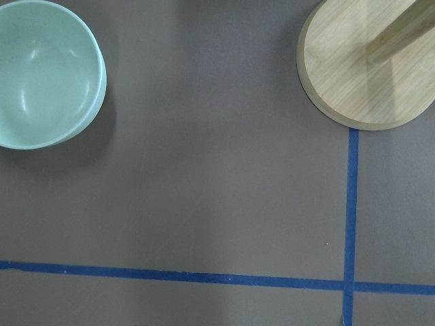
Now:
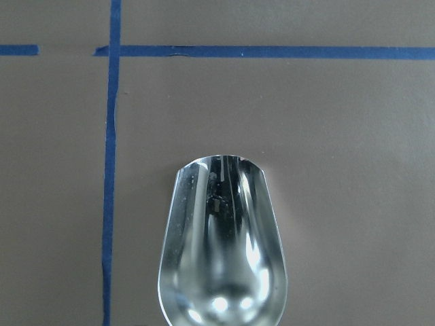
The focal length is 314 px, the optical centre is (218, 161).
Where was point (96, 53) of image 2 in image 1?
out of view
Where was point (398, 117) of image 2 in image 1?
out of view
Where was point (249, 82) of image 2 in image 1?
[70, 294]
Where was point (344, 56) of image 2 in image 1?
[148, 276]
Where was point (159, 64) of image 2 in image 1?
out of view
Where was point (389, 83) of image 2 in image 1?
[183, 299]
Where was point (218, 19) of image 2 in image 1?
[46, 240]
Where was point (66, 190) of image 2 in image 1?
out of view
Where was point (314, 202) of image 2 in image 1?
out of view
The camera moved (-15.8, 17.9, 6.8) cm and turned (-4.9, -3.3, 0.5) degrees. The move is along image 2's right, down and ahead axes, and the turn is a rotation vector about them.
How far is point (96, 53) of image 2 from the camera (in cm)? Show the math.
Same point in image 1: out of view, so can't triangulate
Estimated depth ≈ 28.4 cm
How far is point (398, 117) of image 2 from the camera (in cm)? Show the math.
Same point in image 1: out of view, so can't triangulate
Estimated depth ≈ 26.4 cm
